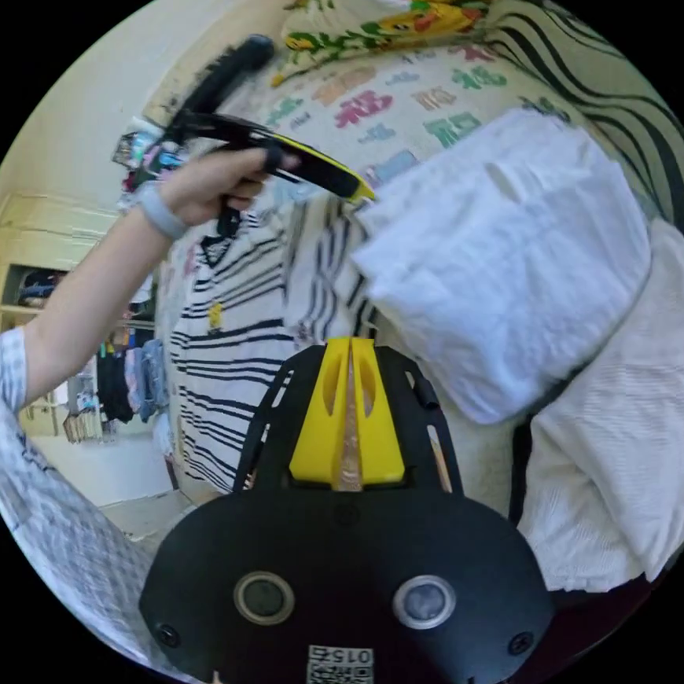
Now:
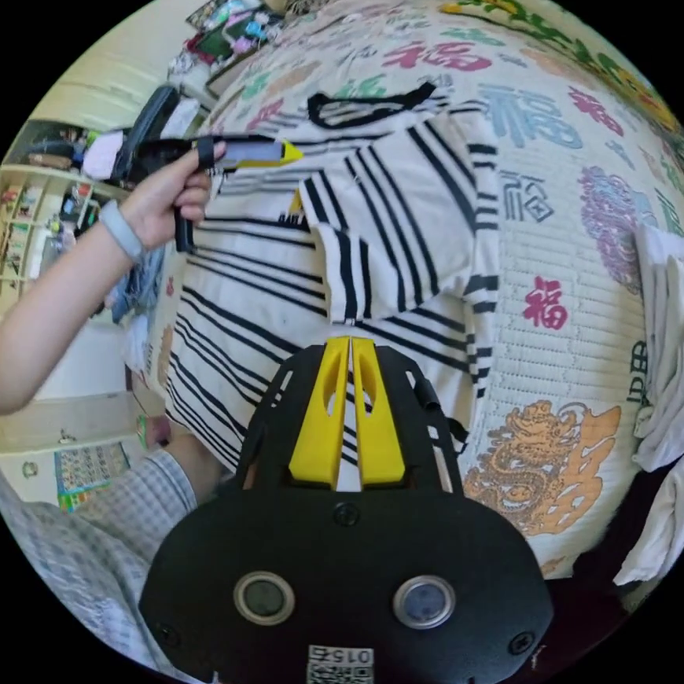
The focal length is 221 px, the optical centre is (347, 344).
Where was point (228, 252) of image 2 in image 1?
[191, 361]
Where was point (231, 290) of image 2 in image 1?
[196, 383]
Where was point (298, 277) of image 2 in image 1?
[216, 367]
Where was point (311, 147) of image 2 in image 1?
[207, 285]
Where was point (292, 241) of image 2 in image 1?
[210, 348]
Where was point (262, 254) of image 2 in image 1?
[203, 359]
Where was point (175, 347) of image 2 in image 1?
[183, 427]
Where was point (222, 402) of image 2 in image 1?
[207, 451]
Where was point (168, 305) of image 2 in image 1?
[174, 402]
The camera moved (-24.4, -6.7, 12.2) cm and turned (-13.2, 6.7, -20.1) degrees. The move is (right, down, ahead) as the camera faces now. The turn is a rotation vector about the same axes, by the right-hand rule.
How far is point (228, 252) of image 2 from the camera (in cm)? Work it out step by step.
Same point in image 1: (191, 361)
Lens distortion: too large to triangulate
Depth ~ 30.5 cm
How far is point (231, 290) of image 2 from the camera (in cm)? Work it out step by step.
Same point in image 1: (196, 383)
Lens distortion: too large to triangulate
Depth ~ 29.2 cm
